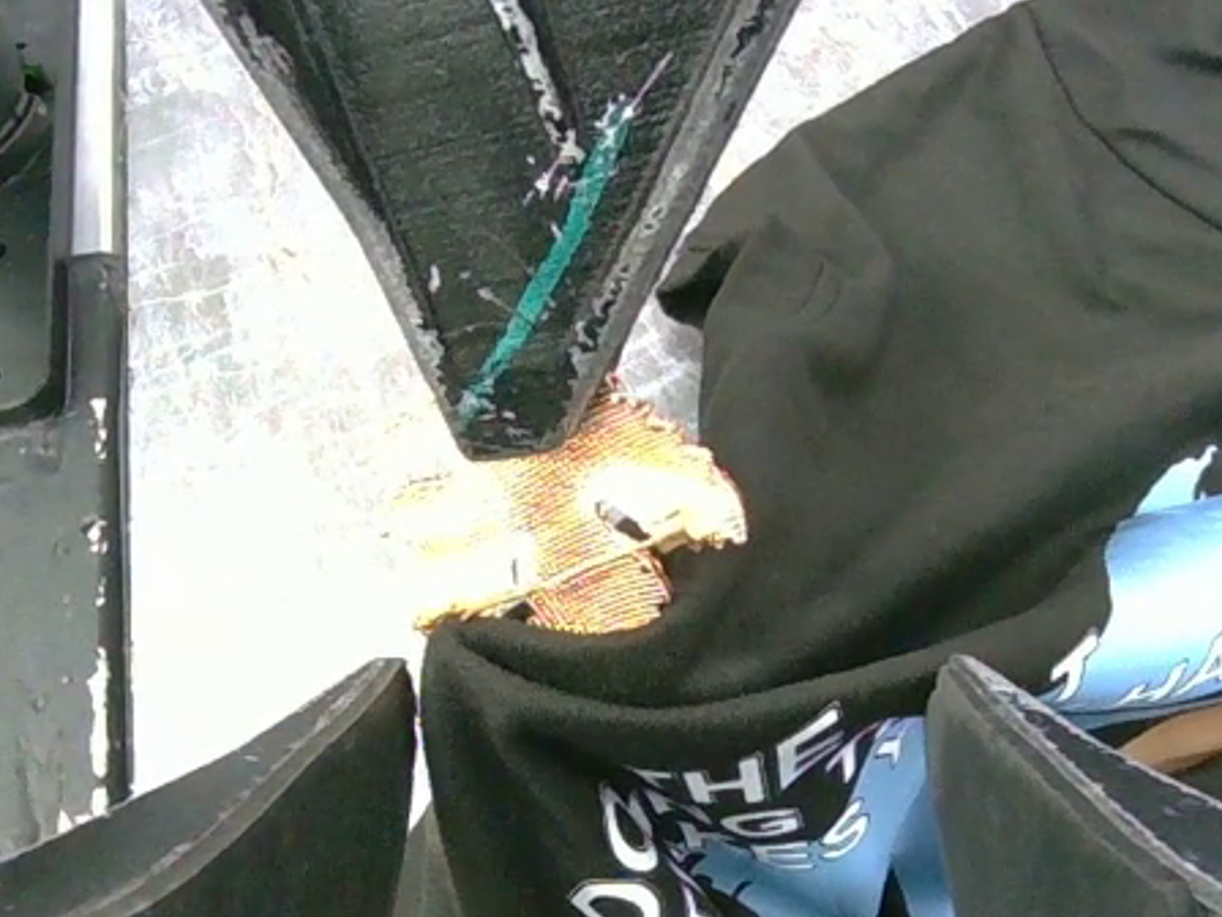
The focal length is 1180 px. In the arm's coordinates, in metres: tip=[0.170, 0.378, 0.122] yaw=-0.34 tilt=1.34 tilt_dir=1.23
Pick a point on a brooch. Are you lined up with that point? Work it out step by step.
Brooch: at (579, 533)
Going straight down, the gripper lands at: (669, 679)
Error right in the picture ≈ -0.010 m
Error up in the picture ≈ 0.009 m
Picture right, in the arm's axes = (cos(yaw), sin(yaw)) = (cos(-0.34), sin(-0.34)) = (0.943, -0.333)
Picture up, in the arm's axes = (-sin(yaw), cos(yaw)) = (0.333, 0.943)
Move = error right × picture right + error up × picture up = -0.010 × (0.943, -0.333) + 0.009 × (0.333, 0.943) = (-0.006, 0.012) m
New position = tip + move = (0.170, 0.378) + (-0.006, 0.012) = (0.164, 0.390) m
Distance to move = √((-0.006)² + 0.012²) = 0.013 m
Lined up (within 0.02 m)? 0.013 < 0.02, so yes
